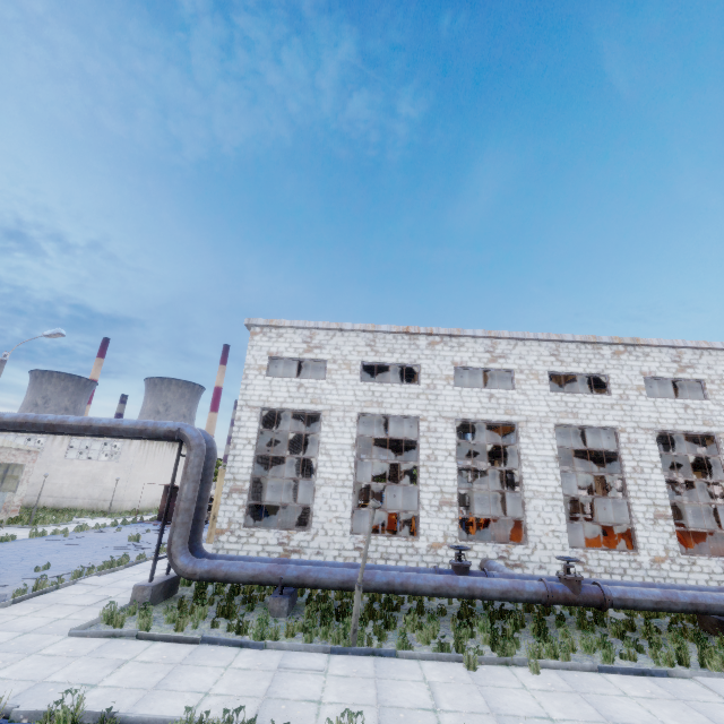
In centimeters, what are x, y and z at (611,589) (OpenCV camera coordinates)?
(727, 665, 1055)

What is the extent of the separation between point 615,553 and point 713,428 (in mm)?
7592

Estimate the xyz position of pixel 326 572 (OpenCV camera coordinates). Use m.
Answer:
(-1.05, 6.23, 10.69)

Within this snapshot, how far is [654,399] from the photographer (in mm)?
16922

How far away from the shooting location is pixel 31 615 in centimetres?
934

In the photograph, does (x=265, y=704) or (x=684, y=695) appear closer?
(x=265, y=704)

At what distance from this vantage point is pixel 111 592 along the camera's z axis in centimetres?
1166

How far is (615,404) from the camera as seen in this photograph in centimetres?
1686

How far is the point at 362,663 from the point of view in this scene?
785 cm

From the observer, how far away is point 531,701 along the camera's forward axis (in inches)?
265

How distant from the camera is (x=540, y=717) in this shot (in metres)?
6.26

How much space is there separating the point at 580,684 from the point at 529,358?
42.0 ft

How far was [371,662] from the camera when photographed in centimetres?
793

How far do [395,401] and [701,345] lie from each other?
15.2 m

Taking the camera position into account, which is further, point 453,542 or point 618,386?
point 618,386

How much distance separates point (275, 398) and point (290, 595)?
330 inches

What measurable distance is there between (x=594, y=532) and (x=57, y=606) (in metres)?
21.5

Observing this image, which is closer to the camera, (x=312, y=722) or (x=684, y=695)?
(x=312, y=722)

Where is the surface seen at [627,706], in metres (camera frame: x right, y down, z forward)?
(4.97, 6.45, 6.78)

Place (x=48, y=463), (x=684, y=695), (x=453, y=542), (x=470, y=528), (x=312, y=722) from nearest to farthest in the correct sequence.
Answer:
(x=312, y=722) → (x=684, y=695) → (x=453, y=542) → (x=470, y=528) → (x=48, y=463)

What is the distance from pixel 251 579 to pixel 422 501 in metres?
7.58

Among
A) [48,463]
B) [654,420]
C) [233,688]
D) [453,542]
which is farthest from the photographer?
[48,463]

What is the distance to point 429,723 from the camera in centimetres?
592
